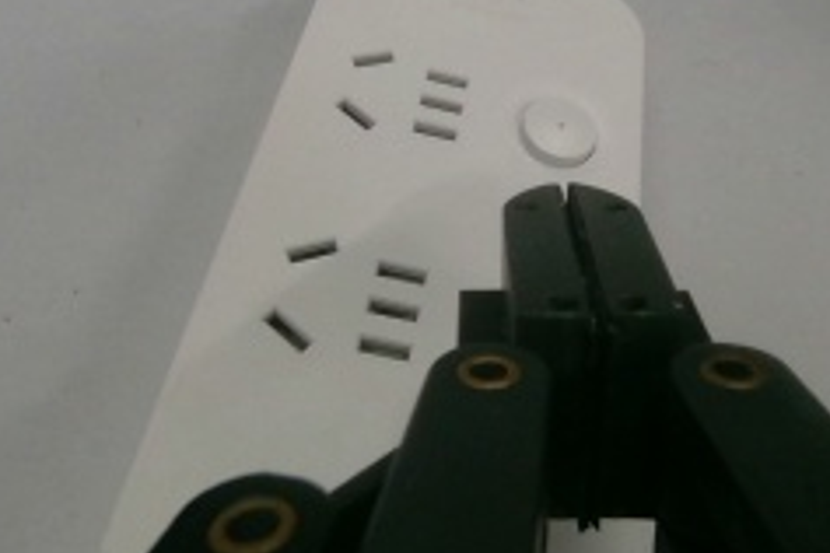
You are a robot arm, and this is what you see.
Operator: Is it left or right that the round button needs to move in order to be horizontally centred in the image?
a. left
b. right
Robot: a
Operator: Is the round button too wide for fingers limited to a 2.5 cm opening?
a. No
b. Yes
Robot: a
